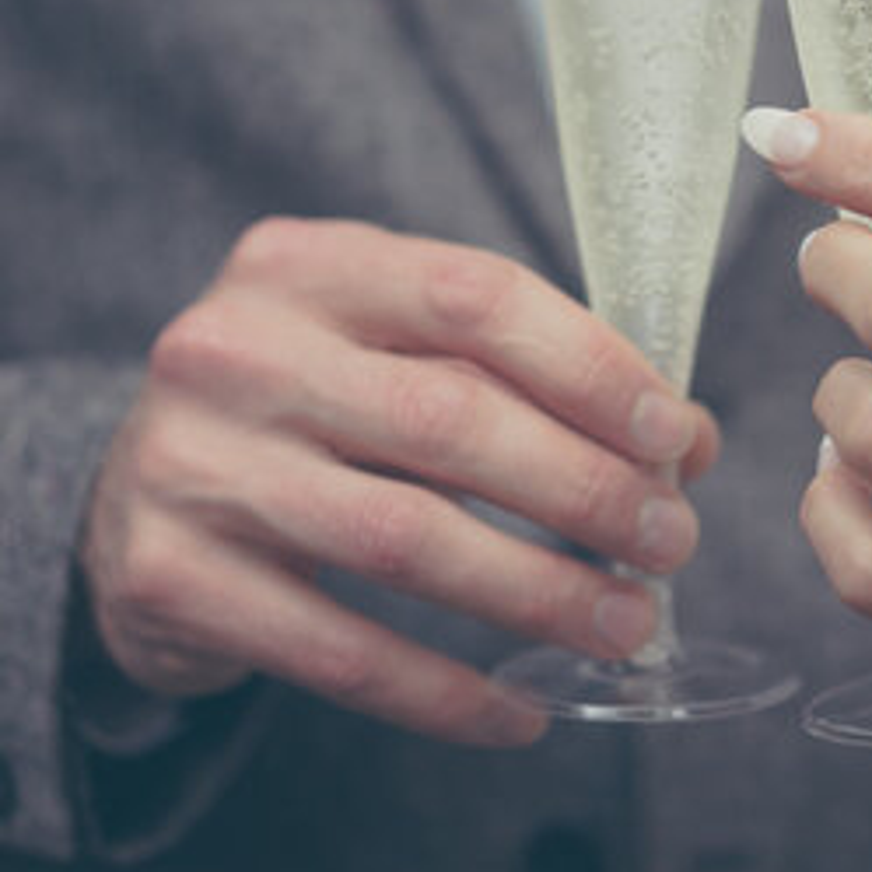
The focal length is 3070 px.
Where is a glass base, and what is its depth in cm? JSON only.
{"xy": [649, 684], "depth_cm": 58.9}
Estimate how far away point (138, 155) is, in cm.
72.1
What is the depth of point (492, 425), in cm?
56.3
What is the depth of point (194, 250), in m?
0.72
